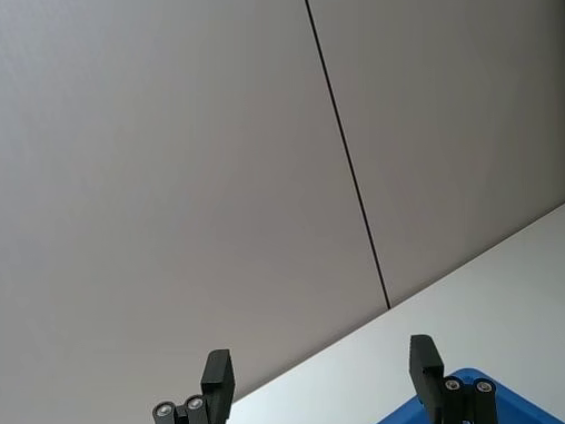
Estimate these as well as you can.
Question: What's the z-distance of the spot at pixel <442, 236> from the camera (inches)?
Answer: 24.5 in

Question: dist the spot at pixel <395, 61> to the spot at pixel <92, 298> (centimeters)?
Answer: 44.2 cm

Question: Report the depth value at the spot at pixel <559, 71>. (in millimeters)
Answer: 663 mm

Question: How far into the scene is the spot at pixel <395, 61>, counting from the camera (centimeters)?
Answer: 54.6 cm

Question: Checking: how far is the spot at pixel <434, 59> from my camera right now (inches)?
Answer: 22.3 in

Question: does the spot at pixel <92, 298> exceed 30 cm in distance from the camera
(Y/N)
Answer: Y

